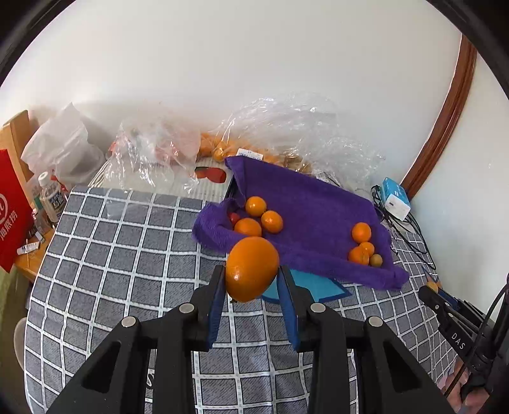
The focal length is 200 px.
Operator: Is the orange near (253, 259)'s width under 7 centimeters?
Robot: Yes.
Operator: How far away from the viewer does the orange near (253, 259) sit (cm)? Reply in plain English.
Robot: 11.0 centimeters or so.
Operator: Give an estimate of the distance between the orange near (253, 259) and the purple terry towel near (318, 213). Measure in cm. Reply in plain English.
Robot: approx 30.2 centimeters
